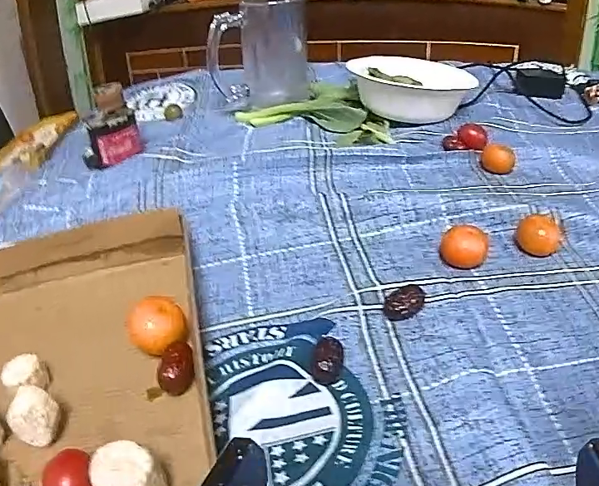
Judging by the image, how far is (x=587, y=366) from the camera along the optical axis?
0.843 feet

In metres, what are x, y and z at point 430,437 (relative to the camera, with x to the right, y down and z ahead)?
(0.063, 0.097, 0.235)

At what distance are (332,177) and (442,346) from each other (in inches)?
8.82

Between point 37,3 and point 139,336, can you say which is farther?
point 37,3

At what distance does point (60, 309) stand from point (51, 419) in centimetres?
12.1

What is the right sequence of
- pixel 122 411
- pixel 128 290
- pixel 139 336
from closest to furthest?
1. pixel 122 411
2. pixel 139 336
3. pixel 128 290

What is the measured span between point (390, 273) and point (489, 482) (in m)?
0.17

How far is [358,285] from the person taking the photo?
34.1cm

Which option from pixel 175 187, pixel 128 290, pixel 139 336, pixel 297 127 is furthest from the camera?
pixel 297 127

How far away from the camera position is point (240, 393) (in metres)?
0.27

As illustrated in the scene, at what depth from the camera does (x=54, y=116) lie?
4.525ft

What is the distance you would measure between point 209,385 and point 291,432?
0.199 ft

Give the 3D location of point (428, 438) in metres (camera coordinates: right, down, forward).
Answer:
(0.062, 0.097, 0.234)

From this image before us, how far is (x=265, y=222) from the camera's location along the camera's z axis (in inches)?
15.90

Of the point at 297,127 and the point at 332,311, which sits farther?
the point at 297,127

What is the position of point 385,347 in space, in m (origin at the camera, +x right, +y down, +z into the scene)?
(0.050, 0.061, 0.292)

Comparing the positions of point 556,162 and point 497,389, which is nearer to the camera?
point 497,389

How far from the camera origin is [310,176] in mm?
466

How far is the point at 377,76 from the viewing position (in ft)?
1.94

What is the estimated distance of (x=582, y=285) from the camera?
12.48 inches

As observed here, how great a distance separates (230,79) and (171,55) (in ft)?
1.89

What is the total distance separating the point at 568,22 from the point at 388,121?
28.87 inches

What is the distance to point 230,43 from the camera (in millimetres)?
1162
